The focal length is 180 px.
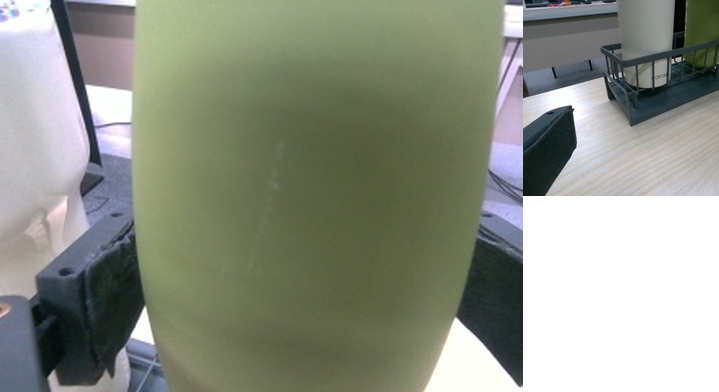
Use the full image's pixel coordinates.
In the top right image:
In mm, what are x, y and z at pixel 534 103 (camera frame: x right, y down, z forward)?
(-171, 11, 383)

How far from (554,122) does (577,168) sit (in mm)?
169

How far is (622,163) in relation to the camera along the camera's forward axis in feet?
0.731

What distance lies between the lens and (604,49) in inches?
11.24

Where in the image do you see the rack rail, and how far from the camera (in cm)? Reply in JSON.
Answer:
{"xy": [666, 55], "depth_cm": 25.0}

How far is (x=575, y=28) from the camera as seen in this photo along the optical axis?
1.439 meters

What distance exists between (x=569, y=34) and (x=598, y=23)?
242 millimetres

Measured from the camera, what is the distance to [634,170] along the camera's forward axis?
0.694ft

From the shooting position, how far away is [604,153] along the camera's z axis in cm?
24.2

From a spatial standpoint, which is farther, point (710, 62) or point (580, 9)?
point (580, 9)

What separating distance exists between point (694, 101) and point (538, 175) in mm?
303

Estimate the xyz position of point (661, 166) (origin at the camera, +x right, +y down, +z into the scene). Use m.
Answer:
(0.049, 0.083, 0.210)

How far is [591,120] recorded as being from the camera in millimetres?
309

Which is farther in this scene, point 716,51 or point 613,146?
point 716,51

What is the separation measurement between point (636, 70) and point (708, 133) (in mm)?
139

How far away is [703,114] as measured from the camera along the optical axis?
0.282 m

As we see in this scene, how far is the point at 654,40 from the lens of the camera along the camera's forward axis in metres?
0.240

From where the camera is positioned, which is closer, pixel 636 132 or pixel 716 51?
pixel 636 132
